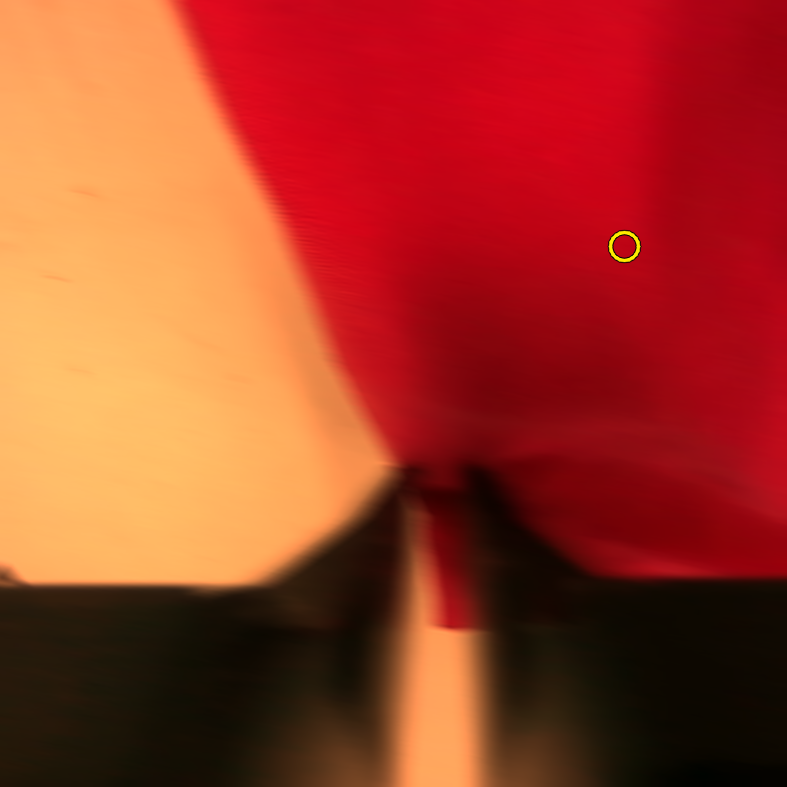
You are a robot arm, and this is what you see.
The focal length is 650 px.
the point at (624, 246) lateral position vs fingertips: 0.032 m to the right
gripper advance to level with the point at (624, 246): 0.009 m
